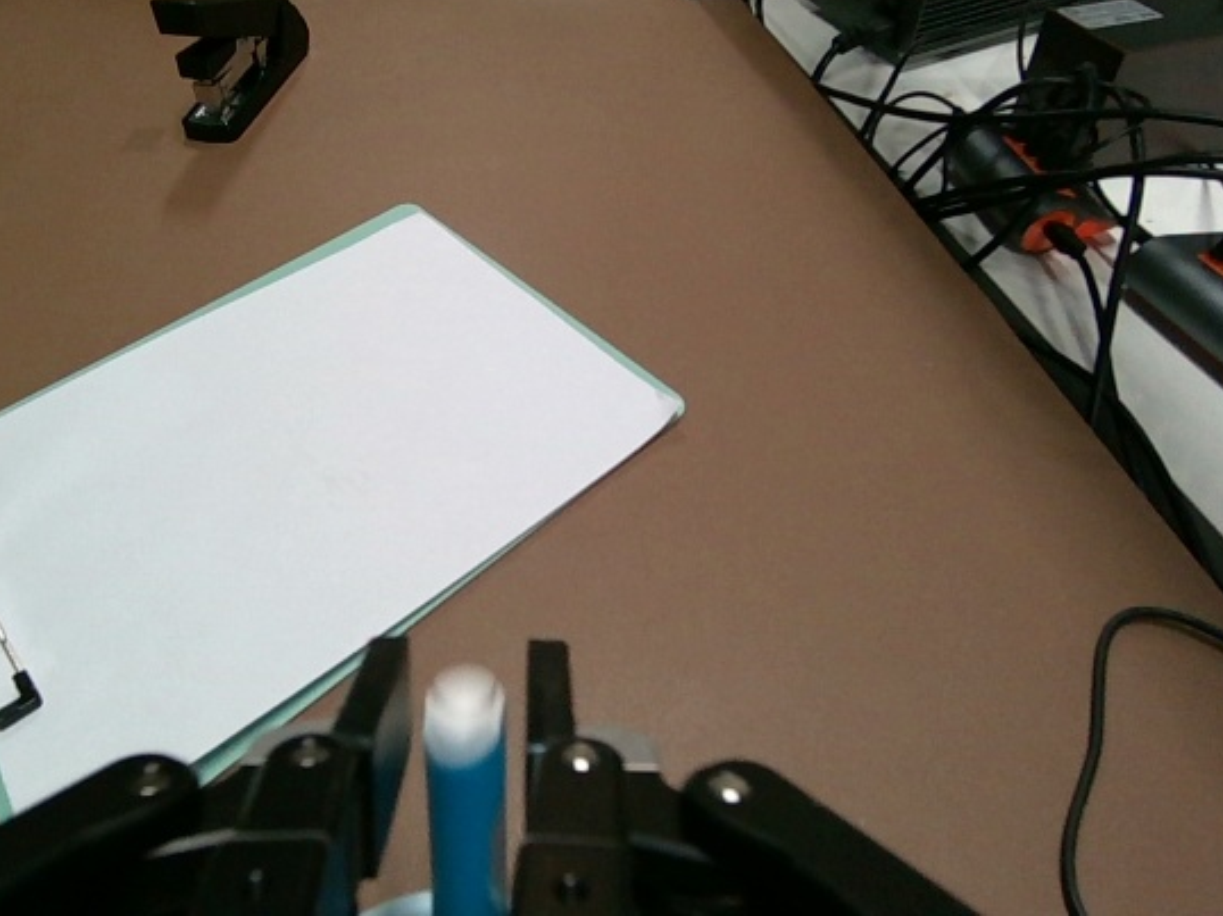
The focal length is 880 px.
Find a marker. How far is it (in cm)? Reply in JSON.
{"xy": [464, 792], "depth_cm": 15.0}
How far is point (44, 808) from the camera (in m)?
0.105
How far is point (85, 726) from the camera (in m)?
0.311
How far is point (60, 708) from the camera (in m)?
0.316
